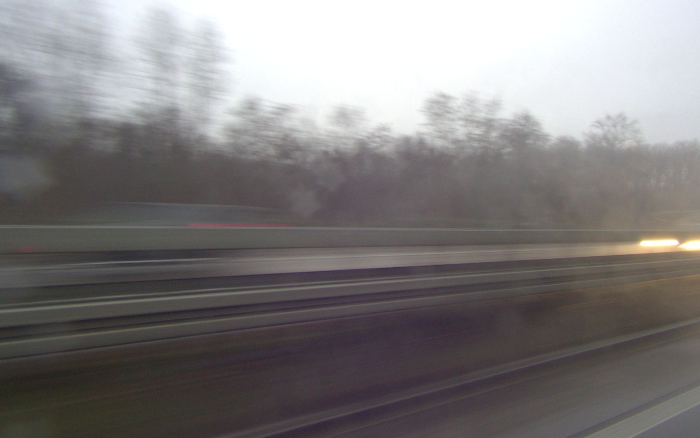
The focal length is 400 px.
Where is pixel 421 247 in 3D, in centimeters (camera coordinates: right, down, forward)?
(83, 32, 455)

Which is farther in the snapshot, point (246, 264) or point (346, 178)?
point (346, 178)

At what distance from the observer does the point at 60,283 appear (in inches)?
132

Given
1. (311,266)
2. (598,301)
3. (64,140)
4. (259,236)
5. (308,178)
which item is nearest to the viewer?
(259,236)

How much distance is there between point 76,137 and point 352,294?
3063 centimetres

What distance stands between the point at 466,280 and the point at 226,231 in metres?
2.76

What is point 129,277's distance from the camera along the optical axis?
3480 millimetres

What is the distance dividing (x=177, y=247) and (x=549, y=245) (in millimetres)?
4759

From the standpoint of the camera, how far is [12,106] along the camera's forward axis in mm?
25337

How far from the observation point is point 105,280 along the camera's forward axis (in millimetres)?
3446

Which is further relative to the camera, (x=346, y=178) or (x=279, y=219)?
(x=346, y=178)

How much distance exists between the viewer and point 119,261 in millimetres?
3187

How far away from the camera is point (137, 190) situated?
3.08 meters

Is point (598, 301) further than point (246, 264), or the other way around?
point (598, 301)

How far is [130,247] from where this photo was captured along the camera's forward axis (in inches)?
123

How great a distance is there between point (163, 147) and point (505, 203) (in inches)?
1208

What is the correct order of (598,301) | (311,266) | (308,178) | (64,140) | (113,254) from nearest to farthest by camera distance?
1. (113,254)
2. (311,266)
3. (598,301)
4. (64,140)
5. (308,178)

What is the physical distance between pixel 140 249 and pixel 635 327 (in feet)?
19.0

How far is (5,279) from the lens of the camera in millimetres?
2955

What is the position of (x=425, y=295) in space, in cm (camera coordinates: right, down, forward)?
(82, 80, 426)

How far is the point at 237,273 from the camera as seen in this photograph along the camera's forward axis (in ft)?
12.2

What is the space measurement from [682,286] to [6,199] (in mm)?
9931

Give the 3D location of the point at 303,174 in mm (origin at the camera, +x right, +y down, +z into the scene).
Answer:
(-4623, -4204, 39547)
